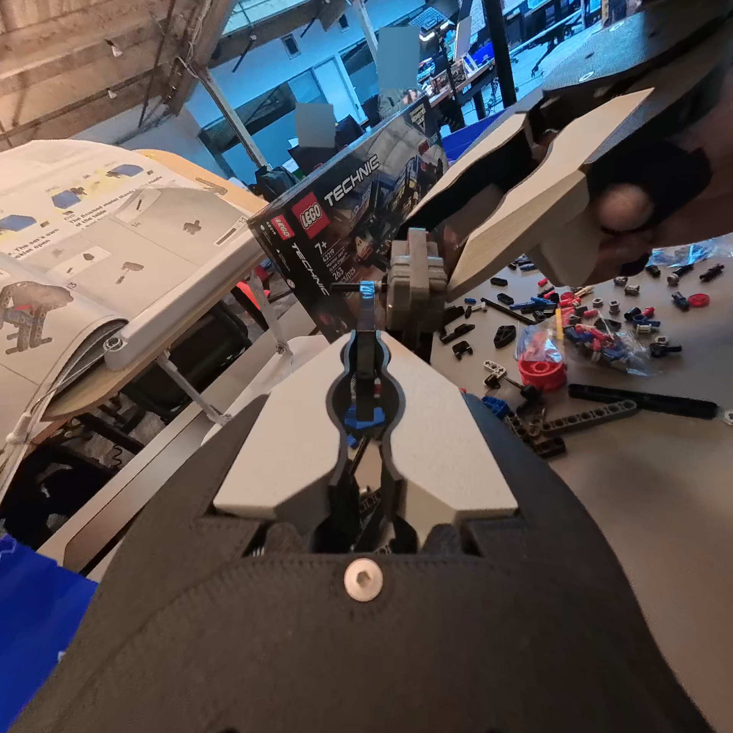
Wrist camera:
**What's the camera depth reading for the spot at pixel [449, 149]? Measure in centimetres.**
61.1 cm.

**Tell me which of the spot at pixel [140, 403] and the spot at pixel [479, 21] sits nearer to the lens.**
The spot at pixel [140, 403].

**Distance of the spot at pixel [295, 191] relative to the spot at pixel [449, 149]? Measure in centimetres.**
49.4 cm.

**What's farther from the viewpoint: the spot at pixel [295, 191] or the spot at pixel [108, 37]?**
The spot at pixel [108, 37].

